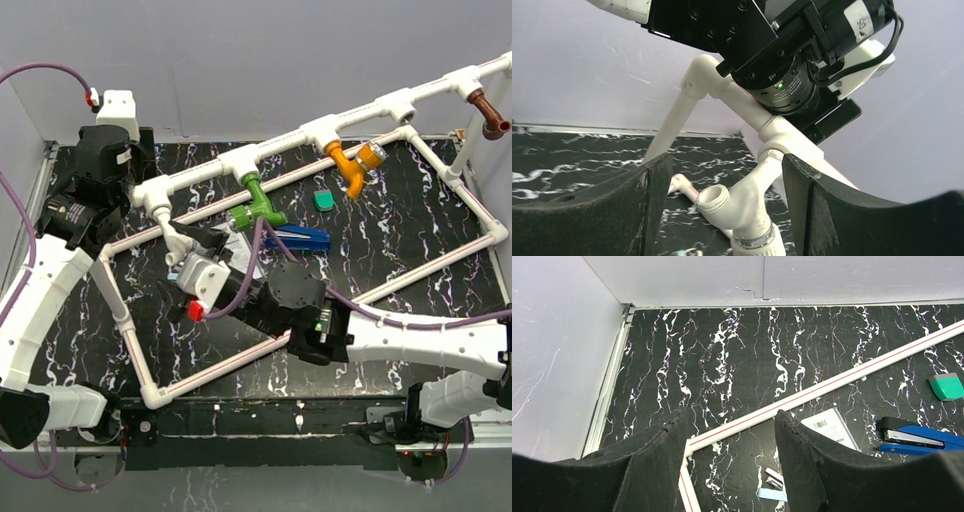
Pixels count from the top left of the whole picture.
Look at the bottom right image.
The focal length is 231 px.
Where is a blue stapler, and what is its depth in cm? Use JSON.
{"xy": [922, 435], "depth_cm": 41.5}
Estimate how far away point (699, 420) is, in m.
0.493
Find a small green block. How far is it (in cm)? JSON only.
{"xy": [946, 386], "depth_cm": 44.8}
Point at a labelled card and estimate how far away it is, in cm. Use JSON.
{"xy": [832, 426], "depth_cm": 45.7}
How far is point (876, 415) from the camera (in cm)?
46.1
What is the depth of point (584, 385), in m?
0.538
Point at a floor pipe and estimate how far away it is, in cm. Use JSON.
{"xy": [832, 383], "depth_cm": 47.5}
